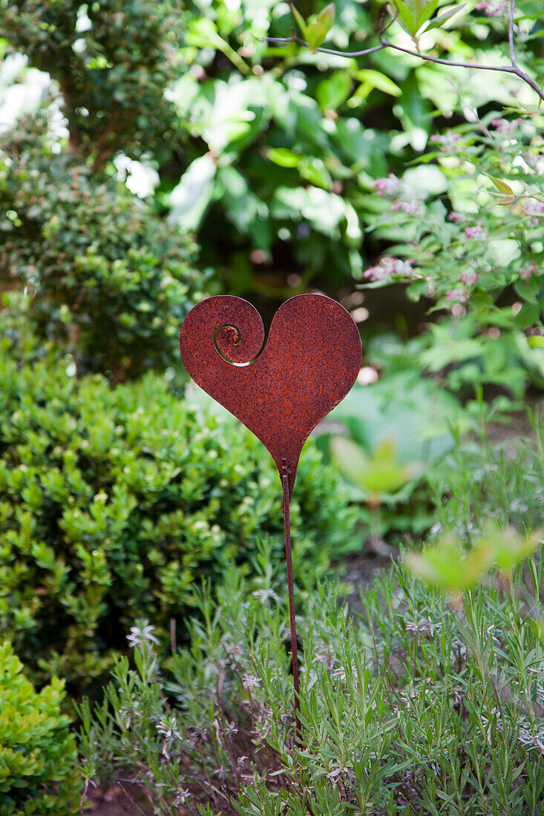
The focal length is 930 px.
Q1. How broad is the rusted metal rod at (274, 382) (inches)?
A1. 5.1 inches.

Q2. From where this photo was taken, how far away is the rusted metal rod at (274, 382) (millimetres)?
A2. 771 millimetres.

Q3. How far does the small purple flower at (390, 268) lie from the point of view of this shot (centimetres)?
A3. 91.5 centimetres.

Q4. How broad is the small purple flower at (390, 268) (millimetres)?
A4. 21 millimetres.

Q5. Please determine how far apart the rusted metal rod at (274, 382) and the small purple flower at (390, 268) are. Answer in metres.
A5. 0.216 metres.

